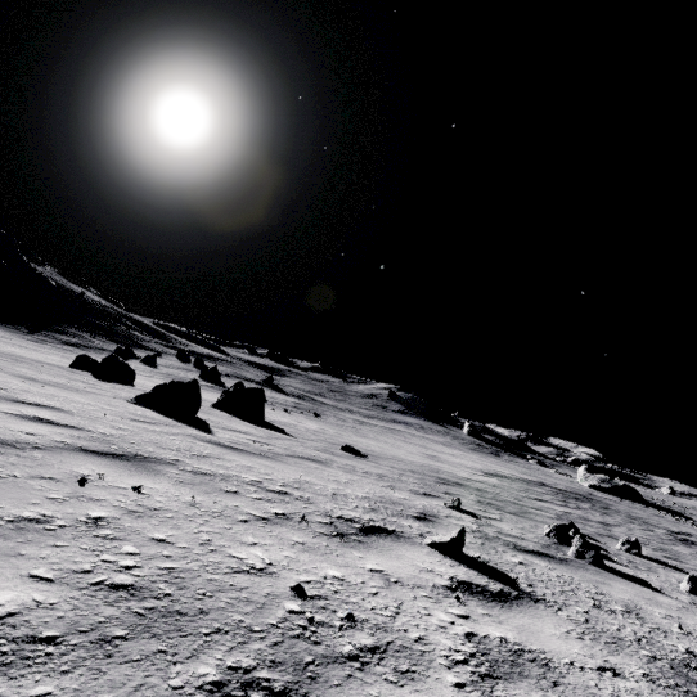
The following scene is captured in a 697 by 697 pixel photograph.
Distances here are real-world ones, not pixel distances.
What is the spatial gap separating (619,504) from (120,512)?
36448 millimetres

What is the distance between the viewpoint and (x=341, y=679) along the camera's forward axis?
4.24ft

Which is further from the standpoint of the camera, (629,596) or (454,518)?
(454,518)

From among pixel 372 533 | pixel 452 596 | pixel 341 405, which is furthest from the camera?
pixel 341 405

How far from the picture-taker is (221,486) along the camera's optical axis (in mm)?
3400

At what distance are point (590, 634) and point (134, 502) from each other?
9.01 feet

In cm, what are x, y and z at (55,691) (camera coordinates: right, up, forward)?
(-68, -81, 98)

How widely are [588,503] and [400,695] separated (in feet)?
87.3

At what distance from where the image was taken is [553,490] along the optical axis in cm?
2476

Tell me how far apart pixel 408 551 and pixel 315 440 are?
10118 mm

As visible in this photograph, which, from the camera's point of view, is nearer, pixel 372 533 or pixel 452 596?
pixel 452 596

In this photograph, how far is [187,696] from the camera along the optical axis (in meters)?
1.06

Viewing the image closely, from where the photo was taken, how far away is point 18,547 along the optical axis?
157 centimetres

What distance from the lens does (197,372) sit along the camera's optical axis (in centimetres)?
4018

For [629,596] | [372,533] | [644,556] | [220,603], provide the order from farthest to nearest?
[644,556]
[629,596]
[372,533]
[220,603]

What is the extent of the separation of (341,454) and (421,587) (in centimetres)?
833

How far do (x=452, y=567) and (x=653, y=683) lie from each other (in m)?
1.25

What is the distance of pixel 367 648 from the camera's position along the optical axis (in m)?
1.51

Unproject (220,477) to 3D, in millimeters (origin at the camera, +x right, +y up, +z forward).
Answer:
(-1143, -1189, 3723)

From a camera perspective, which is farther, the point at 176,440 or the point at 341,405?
the point at 341,405

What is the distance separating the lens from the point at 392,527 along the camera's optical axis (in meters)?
3.68

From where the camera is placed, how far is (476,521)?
5.59m

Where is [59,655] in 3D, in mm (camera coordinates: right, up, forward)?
(-750, -808, 1091)
